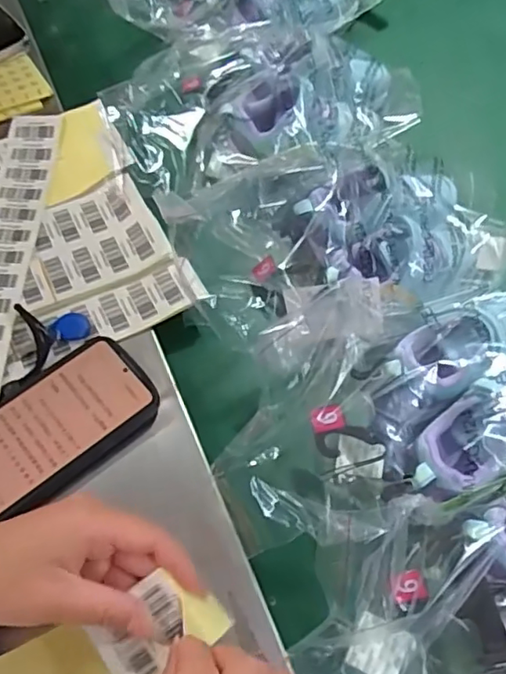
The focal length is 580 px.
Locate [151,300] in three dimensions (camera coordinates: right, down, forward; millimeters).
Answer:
(-86, -29, 497)

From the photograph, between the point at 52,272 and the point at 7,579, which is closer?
the point at 7,579

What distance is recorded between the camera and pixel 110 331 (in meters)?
0.480

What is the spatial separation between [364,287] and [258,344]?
0.325 feet

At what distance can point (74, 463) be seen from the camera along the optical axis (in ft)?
1.360

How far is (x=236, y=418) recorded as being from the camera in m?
0.472

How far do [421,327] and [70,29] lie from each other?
0.622 metres

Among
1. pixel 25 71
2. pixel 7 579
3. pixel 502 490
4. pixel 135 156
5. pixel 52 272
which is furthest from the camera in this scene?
pixel 25 71

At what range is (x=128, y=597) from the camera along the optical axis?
30.7 centimetres

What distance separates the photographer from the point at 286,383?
1.505ft

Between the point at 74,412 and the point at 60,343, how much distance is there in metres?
0.068

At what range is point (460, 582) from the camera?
36.3 centimetres

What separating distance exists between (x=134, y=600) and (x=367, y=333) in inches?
10.67

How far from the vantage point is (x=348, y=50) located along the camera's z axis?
2.003 ft

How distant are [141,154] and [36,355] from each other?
21.7 cm

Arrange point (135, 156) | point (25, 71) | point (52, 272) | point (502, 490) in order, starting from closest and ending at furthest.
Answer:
1. point (502, 490)
2. point (52, 272)
3. point (135, 156)
4. point (25, 71)

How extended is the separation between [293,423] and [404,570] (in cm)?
13.5

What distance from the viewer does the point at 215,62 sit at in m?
0.600

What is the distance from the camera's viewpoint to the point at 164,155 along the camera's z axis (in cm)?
55.8

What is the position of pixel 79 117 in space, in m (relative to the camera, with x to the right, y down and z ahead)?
(-0.169, -0.212, 0.587)

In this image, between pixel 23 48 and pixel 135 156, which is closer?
pixel 135 156

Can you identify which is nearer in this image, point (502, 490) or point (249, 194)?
point (502, 490)

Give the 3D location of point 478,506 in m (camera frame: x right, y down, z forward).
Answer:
(0.150, 0.113, 0.382)
